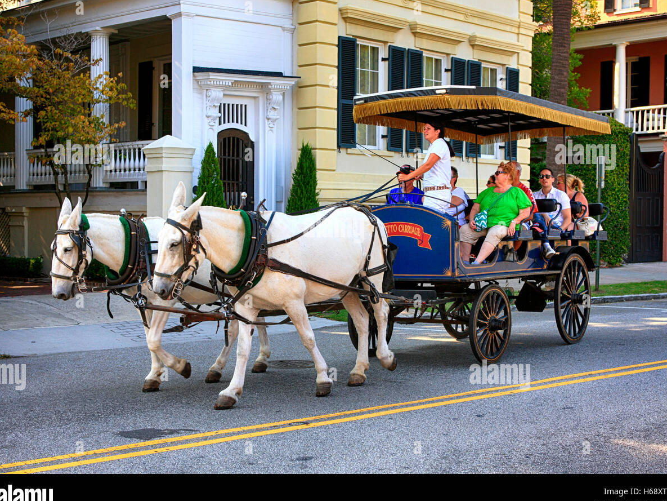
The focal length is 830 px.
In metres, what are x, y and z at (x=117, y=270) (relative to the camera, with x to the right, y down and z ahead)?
(-2.02, 0.18, 7.80)

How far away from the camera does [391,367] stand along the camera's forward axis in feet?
28.3

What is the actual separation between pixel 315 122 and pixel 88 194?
524 cm

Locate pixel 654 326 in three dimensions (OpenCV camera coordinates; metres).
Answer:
(4.84, 1.14, 12.56)

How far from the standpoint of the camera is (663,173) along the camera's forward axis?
2542 centimetres

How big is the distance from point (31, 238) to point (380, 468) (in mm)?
15860

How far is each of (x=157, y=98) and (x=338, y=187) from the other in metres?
5.61

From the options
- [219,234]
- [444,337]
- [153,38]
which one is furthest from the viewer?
[153,38]

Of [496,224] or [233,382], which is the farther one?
[496,224]

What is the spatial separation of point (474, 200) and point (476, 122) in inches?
49.7

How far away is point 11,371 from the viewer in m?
9.14

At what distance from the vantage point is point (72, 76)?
17568 millimetres

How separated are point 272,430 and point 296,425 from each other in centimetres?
24

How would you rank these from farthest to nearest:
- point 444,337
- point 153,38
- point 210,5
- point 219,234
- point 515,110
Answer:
point 153,38 → point 210,5 → point 444,337 → point 515,110 → point 219,234

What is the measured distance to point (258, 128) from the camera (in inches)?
710

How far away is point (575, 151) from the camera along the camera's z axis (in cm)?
2401

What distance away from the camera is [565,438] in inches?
252

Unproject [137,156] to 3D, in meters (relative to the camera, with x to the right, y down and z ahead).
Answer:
(-4.21, -2.00, 17.87)

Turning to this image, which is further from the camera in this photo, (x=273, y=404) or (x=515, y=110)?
(x=515, y=110)

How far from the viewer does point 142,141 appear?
59.4 ft

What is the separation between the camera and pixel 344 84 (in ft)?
61.4

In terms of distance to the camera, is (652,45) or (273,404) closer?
(273,404)
